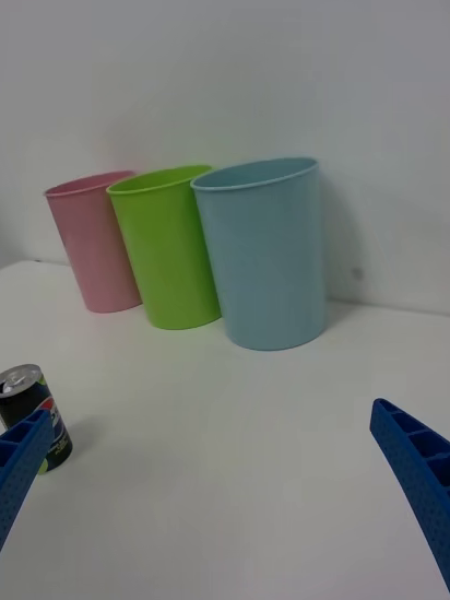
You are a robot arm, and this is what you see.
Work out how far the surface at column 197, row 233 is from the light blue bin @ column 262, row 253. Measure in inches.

Straight line: 5.4 in.

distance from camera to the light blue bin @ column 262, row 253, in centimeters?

Its depth is about 51.3 cm.

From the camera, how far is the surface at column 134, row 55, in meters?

About 0.671 m.

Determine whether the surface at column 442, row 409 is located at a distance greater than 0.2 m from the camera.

Yes

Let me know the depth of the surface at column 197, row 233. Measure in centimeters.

About 61.3 cm from the camera.

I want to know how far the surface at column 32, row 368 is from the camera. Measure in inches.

Around 16.9 in.

